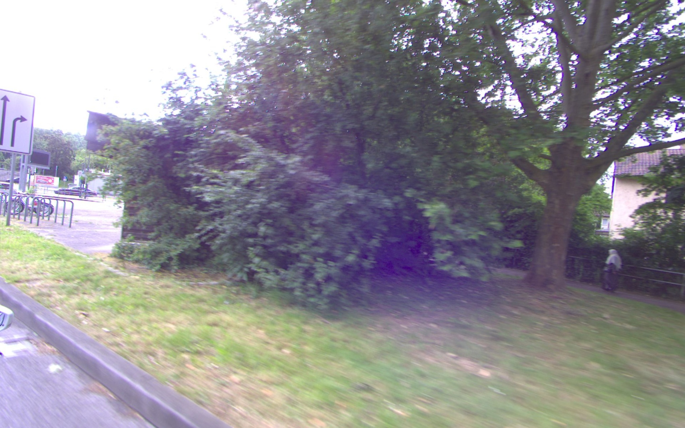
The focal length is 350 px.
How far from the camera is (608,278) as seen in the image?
518 inches

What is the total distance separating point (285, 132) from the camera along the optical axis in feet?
23.2

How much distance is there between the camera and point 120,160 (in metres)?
6.11

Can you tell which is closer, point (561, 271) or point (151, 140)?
point (151, 140)

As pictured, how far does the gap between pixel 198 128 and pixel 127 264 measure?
2.83 metres

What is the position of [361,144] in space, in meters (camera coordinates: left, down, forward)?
(-0.40, -1.71, 7.88)

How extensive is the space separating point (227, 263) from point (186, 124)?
9.10 feet

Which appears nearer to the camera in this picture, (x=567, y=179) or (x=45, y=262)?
(x=45, y=262)

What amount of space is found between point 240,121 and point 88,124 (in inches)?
132

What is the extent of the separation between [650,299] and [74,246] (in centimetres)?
1797

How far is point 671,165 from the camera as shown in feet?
47.2

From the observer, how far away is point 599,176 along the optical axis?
9.75 m

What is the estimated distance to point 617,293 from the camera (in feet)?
43.1

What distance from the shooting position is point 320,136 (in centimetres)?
736

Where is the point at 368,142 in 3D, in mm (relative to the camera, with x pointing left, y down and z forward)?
(-532, -1690, 7649)

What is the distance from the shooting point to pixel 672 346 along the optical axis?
562 centimetres

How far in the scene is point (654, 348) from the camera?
17.3ft

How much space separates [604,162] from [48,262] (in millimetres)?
12781

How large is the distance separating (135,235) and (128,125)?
2.77 m

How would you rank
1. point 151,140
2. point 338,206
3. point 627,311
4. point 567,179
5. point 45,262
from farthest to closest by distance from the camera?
point 567,179 → point 627,311 → point 151,140 → point 45,262 → point 338,206

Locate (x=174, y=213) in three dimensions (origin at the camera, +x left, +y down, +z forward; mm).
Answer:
(3299, -183, 6877)

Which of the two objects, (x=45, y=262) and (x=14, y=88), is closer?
(x=45, y=262)

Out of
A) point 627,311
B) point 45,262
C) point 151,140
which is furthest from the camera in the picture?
point 627,311
